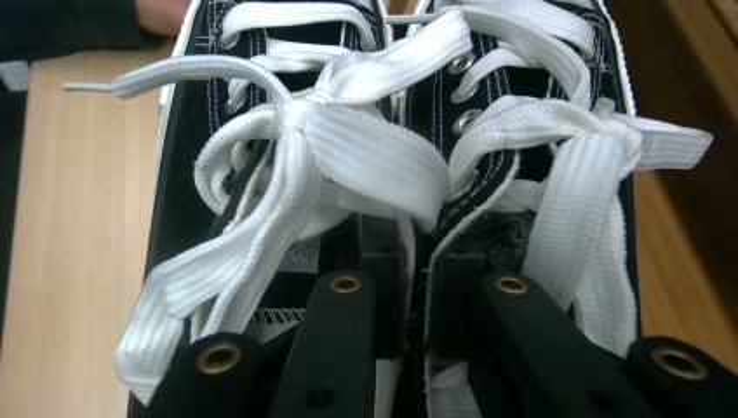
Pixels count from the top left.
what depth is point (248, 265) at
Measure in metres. 0.083 metres, roughly.
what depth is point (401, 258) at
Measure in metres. 0.082 metres, roughly.
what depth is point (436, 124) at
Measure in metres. 0.132 metres, roughly.
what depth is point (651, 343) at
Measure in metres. 0.059 metres, roughly.
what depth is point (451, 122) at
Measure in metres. 0.130 metres, roughly.
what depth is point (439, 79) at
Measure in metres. 0.132 metres, roughly.
